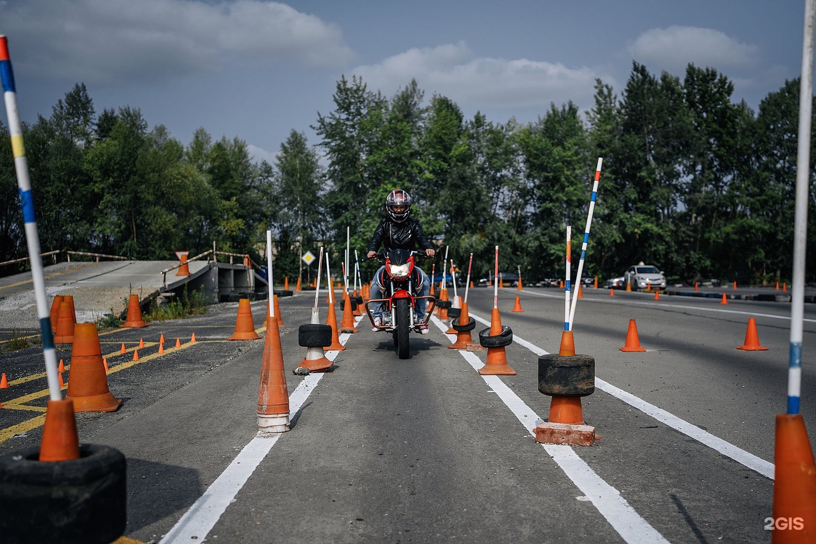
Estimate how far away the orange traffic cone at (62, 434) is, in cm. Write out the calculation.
Edge pixels: (57, 400), (59, 461)
Actual size ≈ 26.1 cm
Size in pixels = √((59 - 57)² + (461 - 400)²) = 61 px
Focal length ≈ 720 px
Distance = focal length × actual size / size in pixels = 720 × 26.1 / 61 = 308.1 cm
